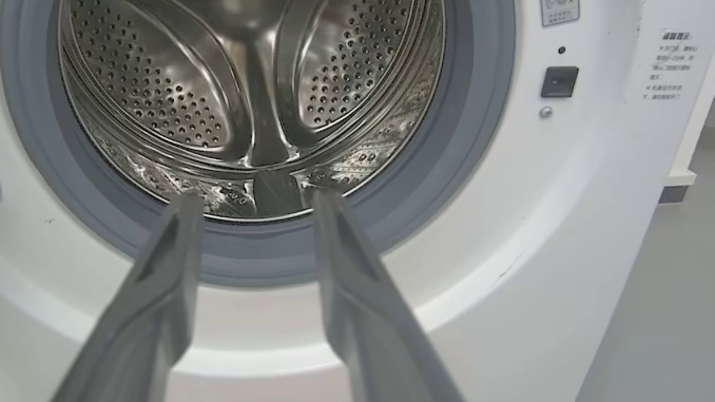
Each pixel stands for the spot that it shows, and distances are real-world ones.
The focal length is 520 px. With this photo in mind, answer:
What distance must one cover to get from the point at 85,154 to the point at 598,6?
37.6 cm

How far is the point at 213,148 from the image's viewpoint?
2.516 ft

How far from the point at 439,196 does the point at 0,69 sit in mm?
322

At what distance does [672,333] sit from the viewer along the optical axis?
89.4cm

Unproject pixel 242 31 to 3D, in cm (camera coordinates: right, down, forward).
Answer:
(-15.7, -23.3, 69.0)

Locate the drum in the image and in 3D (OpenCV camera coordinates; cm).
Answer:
(250, 23), at (-14.5, -24.3, 68.9)

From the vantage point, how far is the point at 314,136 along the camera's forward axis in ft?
2.615

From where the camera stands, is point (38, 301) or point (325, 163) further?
point (325, 163)

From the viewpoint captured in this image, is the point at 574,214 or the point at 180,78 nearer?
the point at 574,214

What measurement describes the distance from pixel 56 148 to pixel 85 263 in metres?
0.099

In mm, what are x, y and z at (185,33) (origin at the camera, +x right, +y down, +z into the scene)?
(-233, -228, 671)

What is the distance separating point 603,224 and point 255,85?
48.4cm

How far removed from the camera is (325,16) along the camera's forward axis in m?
0.711

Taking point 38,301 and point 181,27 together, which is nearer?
point 38,301

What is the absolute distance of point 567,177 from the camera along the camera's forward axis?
0.423m

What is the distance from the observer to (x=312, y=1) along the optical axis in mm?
695

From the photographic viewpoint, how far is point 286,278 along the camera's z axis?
428mm

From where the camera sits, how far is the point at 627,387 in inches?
31.27
